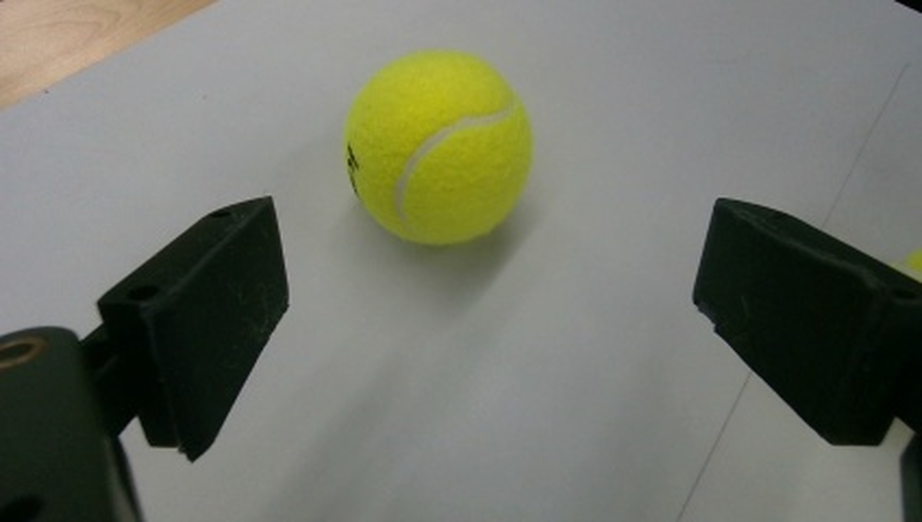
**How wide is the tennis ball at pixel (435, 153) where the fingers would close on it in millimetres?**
60 mm

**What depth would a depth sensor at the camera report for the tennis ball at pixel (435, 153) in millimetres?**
139 mm

